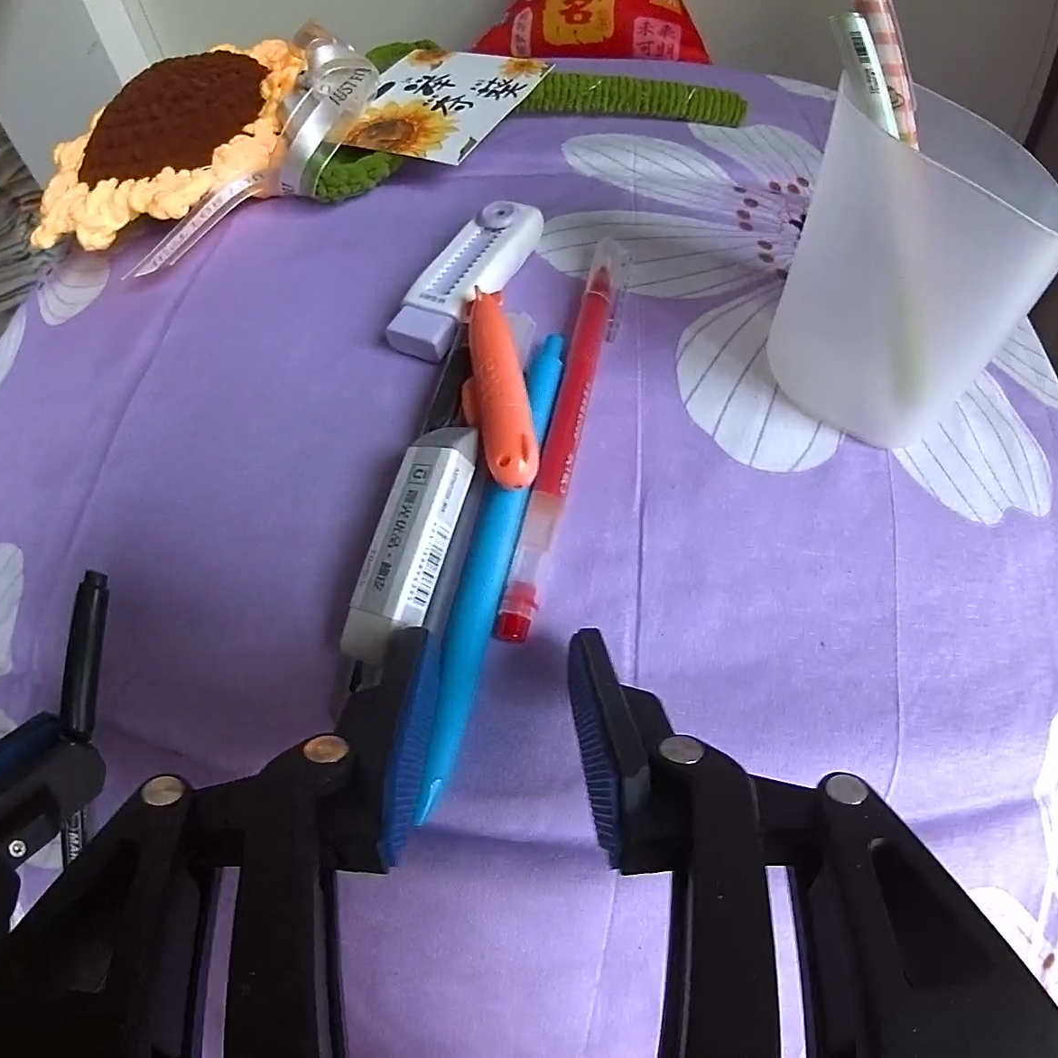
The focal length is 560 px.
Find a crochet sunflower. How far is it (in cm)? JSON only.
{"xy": [164, 125], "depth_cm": 20.0}
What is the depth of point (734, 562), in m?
0.14
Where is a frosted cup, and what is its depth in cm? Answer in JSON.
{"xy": [906, 283], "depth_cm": 9.9}
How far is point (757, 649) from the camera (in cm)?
12.7
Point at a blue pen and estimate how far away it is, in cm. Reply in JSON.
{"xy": [485, 571], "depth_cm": 13.4}
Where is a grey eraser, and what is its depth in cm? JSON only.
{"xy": [412, 544], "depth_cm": 13.0}
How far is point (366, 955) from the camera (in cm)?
10.1
